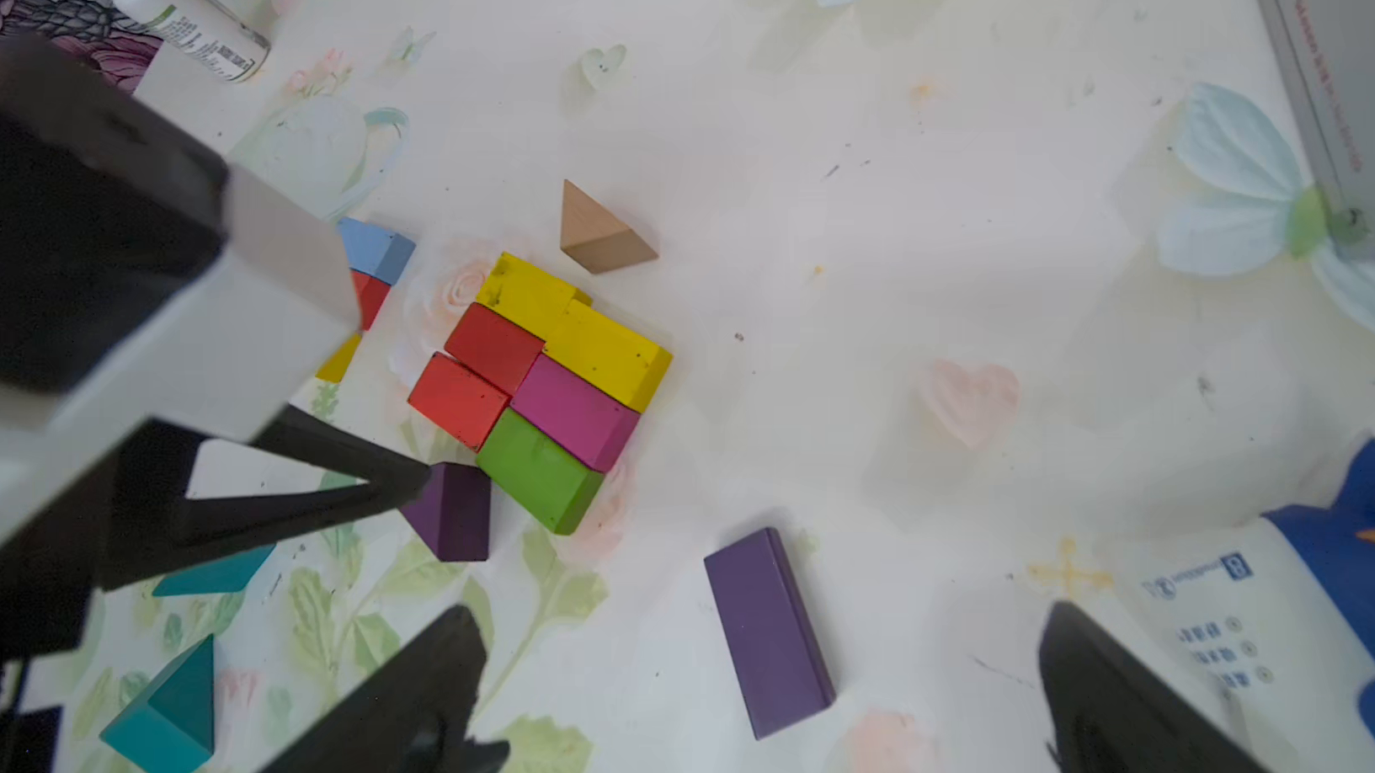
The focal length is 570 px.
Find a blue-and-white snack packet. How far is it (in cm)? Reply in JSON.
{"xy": [1364, 652], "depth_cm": 14.1}
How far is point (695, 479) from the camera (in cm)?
25.3
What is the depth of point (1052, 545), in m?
0.204
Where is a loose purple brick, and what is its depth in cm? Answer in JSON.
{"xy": [764, 631], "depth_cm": 21.0}
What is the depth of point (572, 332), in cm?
28.3
